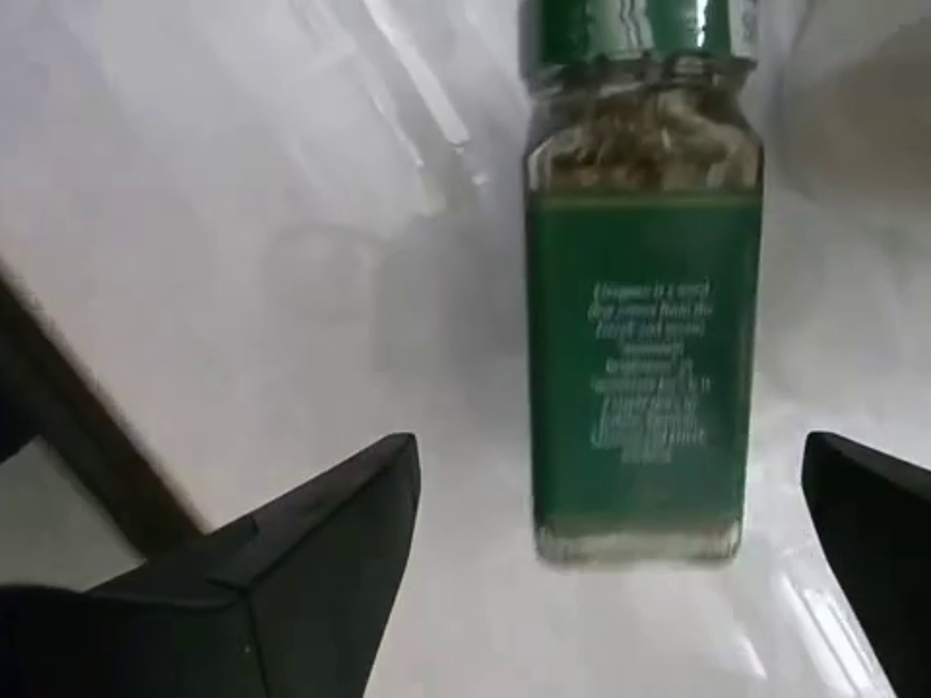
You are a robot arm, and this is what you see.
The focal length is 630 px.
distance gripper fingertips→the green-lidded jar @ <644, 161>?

approx. 49mm

